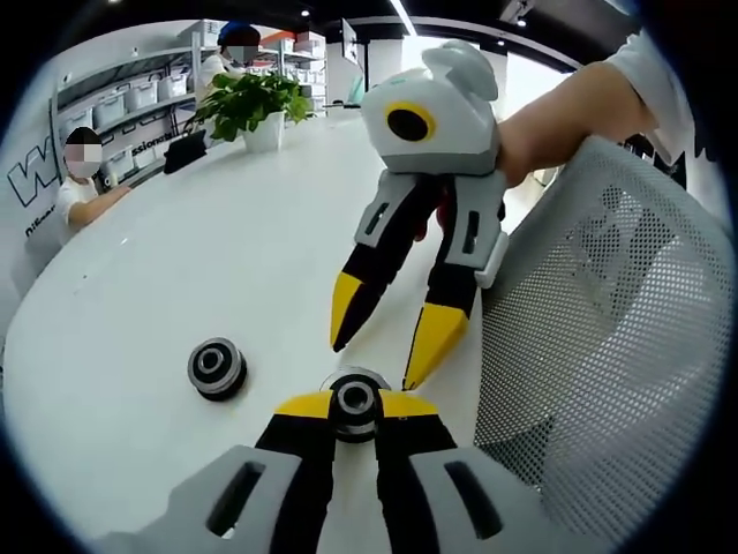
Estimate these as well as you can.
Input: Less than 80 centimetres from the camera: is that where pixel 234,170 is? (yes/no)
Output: Yes.
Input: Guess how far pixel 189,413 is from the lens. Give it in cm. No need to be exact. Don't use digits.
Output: Twelve centimetres.
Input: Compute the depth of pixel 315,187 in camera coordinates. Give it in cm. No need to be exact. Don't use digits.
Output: Thirty-eight centimetres.
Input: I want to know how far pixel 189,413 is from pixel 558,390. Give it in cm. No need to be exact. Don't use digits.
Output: Twenty-five centimetres.
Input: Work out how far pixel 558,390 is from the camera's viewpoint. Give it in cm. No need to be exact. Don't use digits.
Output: Eleven centimetres.
